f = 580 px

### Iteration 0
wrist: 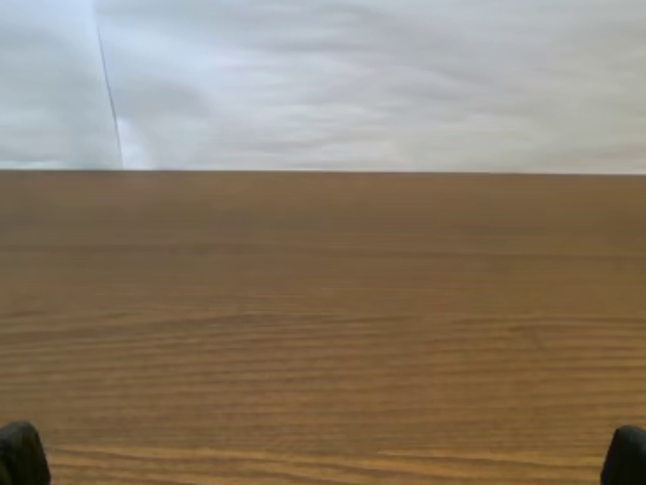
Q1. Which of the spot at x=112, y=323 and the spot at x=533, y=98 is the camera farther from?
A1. The spot at x=533, y=98.

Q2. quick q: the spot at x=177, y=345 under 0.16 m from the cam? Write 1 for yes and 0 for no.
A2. 0

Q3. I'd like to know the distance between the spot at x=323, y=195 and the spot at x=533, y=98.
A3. 0.235 m.

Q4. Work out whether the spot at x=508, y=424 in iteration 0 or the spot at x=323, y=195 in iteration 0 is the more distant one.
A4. The spot at x=323, y=195 in iteration 0.

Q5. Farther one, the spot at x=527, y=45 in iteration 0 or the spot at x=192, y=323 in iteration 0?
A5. The spot at x=527, y=45 in iteration 0.


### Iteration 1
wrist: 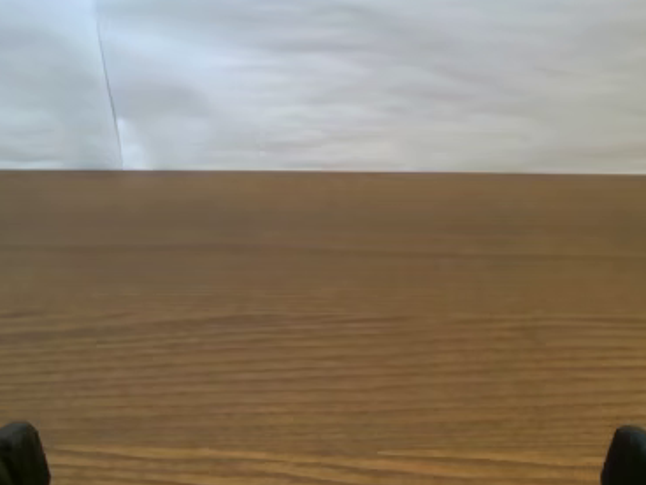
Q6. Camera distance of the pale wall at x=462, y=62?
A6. 0.580 m.

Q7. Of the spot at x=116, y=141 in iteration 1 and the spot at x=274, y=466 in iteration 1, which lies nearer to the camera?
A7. The spot at x=274, y=466 in iteration 1.

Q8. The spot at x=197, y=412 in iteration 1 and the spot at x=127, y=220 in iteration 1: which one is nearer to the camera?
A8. The spot at x=197, y=412 in iteration 1.

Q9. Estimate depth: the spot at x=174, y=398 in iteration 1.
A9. 0.342 m.

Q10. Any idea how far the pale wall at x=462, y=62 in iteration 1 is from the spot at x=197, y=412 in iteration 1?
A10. 0.428 m.

